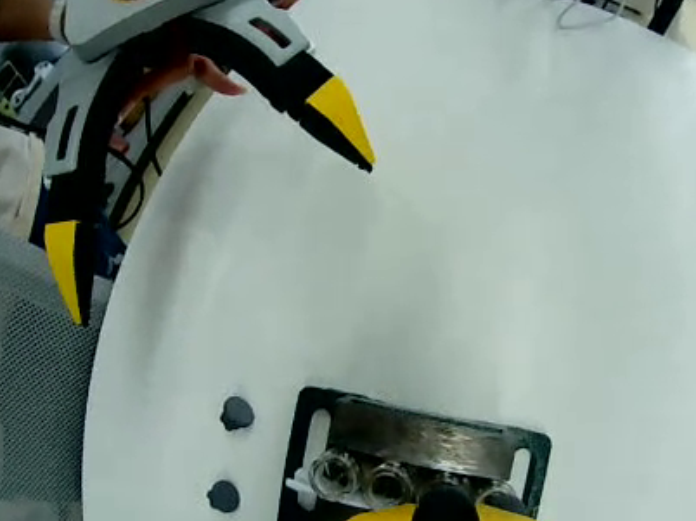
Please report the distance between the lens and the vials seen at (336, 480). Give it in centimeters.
Around 12.9cm.
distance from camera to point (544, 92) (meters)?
Around 0.253m.
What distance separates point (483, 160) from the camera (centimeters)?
Around 23.2cm.
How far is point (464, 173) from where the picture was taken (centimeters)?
Around 22.9cm.
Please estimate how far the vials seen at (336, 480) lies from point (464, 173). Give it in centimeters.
Around 19.5cm.
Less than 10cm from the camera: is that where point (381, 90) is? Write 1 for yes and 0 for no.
0
